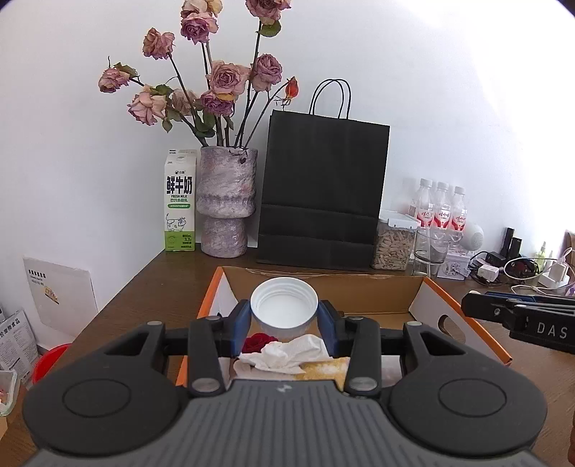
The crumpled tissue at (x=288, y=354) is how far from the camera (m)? 0.222 m
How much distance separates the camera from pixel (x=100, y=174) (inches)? 24.6 in
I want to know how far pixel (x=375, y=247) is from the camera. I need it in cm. 58.4 cm
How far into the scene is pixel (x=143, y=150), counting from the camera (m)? 0.612 m
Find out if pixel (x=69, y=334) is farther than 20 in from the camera Yep
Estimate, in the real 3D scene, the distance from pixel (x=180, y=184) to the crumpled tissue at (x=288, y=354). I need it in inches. 18.1 in
